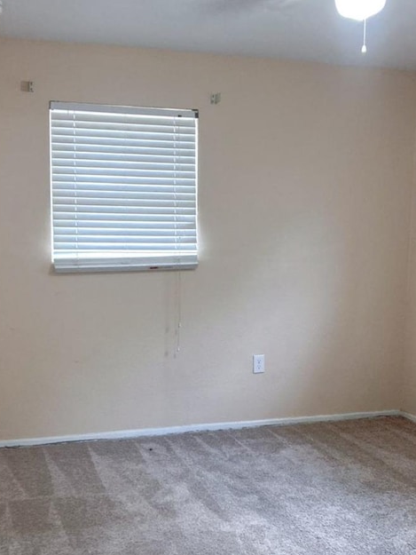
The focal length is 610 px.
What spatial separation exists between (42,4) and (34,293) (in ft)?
5.11

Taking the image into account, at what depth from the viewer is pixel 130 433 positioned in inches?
150

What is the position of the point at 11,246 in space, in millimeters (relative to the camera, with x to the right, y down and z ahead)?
(-1134, -179, 3556)

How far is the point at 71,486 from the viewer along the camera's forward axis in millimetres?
3065

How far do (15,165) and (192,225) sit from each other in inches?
43.2

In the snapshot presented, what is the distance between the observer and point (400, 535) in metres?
2.62

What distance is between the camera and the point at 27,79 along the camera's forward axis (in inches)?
138

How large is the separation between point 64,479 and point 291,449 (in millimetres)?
1333

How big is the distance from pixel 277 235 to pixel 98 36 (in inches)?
63.3

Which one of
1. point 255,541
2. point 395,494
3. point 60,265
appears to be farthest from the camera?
point 60,265

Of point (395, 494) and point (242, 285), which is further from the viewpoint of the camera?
point (242, 285)

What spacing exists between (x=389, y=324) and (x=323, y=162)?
1238 mm

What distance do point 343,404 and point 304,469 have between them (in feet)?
3.34

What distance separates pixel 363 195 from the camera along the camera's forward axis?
418cm

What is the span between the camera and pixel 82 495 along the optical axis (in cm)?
296

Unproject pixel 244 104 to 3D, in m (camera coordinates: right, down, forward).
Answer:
(0.23, -1.09, 3.90)

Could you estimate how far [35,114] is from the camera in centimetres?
354

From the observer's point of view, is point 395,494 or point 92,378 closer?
point 395,494

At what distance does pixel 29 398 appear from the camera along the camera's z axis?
364 centimetres

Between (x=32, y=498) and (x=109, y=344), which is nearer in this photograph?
(x=32, y=498)

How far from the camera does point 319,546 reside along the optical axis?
253 centimetres

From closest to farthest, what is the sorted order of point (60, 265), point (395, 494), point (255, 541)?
1. point (255, 541)
2. point (395, 494)
3. point (60, 265)

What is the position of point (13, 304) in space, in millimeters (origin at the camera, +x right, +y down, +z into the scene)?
(-1133, 156, 3578)
